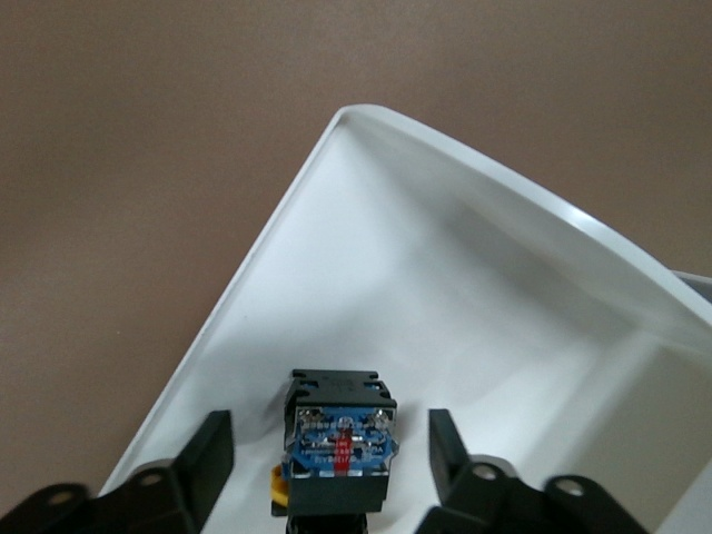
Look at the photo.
how far away is the button @ 336,445 from the camera in this shot
Measure in inches. Answer: 5.4
Report the depth value at the spot at 412,517. Measure in inches. Answer: 7.2
Let me know the depth of the spot at 231,464. Measure in inches. Answer: 6.0
From the camera, how far is the drawer floor @ 445,289? Measure in inches. Answer: 6.7
What's the z-distance of the spot at 602,186 from the camera? Measure in inches. Answer: 12.9
Is the spot at 65,491 or the spot at 236,324 the nearer one? Answer: spot at 65,491
